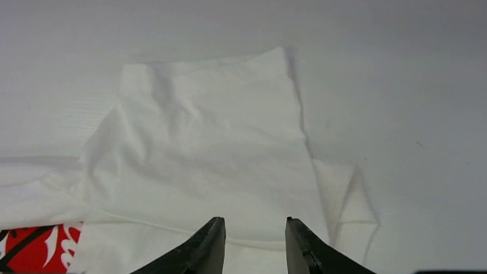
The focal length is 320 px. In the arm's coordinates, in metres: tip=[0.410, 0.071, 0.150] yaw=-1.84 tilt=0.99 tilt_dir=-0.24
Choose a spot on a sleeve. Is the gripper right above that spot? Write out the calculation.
Sleeve: pixel (209, 125)
Going straight down, the gripper lands at: (264, 224)
Error right in the image ~ -0.054 m
Error up in the image ~ 0.096 m
Image right, in the arm's axes = (cos(yaw), sin(yaw)) = (cos(-1.84), sin(-1.84)) = (-0.266, -0.964)
Image up, in the arm's axes = (-sin(yaw), cos(yaw)) = (0.964, -0.266)
Move = error right * image right + error up * image up = -0.054 * (-0.266, -0.964) + 0.096 * (0.964, -0.266) = (0.107, 0.027) m
New position = tip + move = (0.410, 0.071) + (0.107, 0.027) = (0.517, 0.098) m
Distance to move = sqrt(0.107**2 + 0.027**2) = 0.110 m
Lined up (within 0.02 m)? 0.110 >= 0.02, so no
